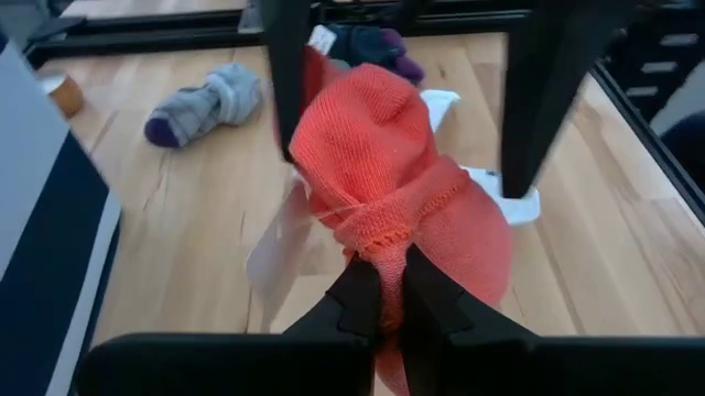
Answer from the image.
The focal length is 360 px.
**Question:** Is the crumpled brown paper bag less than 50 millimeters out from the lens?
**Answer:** I can't spot any crumpled brown paper bag.

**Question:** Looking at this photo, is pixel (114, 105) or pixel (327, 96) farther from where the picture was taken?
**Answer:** For pixel (114, 105) versus pixel (327, 96), the deeper object is pixel (114, 105).

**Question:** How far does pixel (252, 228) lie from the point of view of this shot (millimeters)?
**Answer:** Pixel (252, 228) appears at a camera distance of 316 millimeters.

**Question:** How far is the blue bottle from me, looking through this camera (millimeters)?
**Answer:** There isn't a blue bottle in this view.

